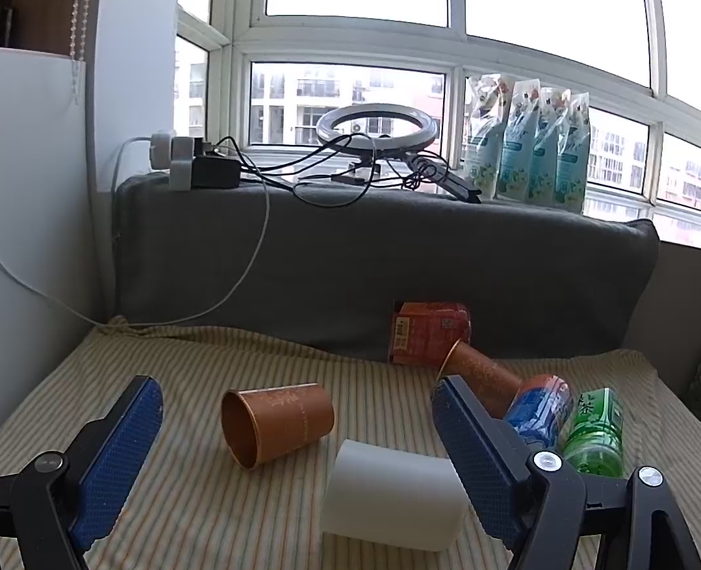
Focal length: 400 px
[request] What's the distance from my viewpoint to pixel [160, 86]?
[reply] 636 millimeters
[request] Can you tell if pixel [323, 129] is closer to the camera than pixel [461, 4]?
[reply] yes
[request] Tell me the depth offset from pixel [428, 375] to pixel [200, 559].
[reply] -255 millimeters
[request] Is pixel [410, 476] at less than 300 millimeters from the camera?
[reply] yes
